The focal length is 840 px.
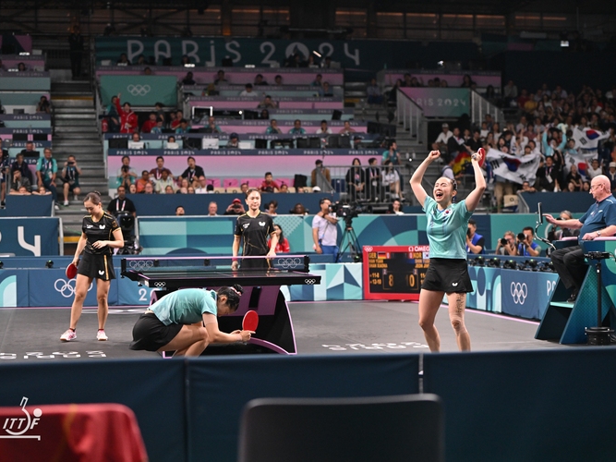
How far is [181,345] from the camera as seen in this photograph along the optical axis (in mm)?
8061

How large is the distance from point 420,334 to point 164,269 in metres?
3.79

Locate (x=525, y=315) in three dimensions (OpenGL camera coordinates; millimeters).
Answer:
(3549, -1376, -13623)

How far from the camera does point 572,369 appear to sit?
188 inches

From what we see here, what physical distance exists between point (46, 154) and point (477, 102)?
46.6ft

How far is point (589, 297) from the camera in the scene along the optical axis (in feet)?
33.8

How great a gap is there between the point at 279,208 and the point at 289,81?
31.9 feet

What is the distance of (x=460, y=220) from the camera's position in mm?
7646

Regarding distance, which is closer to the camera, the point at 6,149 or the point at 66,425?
the point at 66,425

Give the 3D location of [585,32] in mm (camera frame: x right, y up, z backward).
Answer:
(12546, 8970, -37876)

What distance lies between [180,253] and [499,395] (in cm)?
1435

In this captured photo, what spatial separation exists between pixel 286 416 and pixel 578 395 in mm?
2440

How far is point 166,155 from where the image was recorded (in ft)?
70.0

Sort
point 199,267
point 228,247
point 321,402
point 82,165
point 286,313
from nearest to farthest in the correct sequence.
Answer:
point 321,402, point 286,313, point 199,267, point 228,247, point 82,165

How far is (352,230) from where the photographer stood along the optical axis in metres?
18.6

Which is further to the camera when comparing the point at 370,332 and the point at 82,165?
the point at 82,165

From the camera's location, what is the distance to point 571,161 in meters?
23.6

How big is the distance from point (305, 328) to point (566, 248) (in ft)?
13.3

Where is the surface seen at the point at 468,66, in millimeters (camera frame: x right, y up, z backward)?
(6105, 6228, -31798)

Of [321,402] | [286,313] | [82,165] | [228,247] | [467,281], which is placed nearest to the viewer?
[321,402]

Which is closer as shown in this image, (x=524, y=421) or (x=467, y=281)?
(x=524, y=421)

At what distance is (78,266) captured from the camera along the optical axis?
11.0 metres

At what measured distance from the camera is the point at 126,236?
17.9 m
